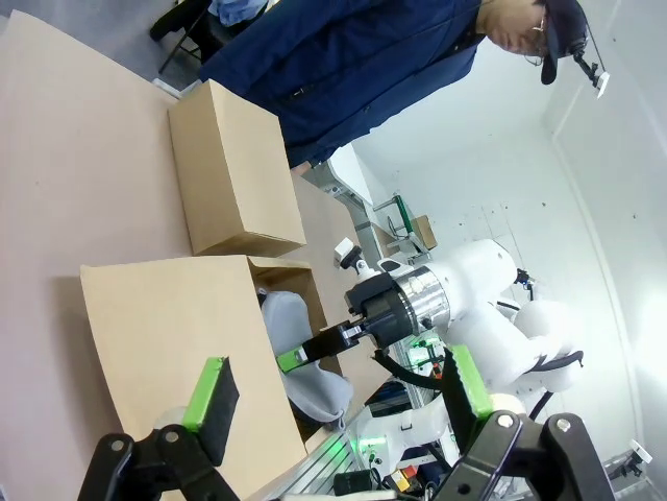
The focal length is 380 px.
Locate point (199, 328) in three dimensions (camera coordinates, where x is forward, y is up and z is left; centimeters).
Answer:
(33.9, -6.8, 12.7)

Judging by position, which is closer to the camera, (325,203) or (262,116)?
(262,116)

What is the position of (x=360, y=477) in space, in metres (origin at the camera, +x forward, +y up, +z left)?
(0.826, -0.548, -0.066)

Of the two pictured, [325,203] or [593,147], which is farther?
[593,147]

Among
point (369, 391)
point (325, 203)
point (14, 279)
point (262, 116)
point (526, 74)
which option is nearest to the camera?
point (14, 279)

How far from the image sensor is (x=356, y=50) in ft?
2.208

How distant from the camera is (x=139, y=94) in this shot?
1.473ft

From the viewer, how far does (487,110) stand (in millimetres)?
3083

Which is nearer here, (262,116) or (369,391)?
(262,116)

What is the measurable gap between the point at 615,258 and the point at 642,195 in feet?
2.458

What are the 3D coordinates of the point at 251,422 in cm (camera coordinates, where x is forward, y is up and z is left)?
(34.5, -16.4, 8.1)

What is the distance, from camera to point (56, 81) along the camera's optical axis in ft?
1.016

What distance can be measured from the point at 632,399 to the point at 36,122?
4279 millimetres

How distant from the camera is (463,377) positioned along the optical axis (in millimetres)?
109

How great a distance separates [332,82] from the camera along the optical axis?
737 mm

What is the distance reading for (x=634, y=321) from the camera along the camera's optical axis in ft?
8.799

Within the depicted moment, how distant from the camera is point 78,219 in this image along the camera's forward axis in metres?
0.310

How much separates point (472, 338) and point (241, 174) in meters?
0.379

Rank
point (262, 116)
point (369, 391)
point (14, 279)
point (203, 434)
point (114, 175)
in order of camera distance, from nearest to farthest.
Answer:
point (203, 434) < point (14, 279) < point (114, 175) < point (262, 116) < point (369, 391)

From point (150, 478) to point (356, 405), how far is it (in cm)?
75.8

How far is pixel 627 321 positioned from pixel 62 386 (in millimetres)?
3969

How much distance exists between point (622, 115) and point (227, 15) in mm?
2990

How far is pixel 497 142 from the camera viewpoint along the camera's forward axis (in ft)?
11.549
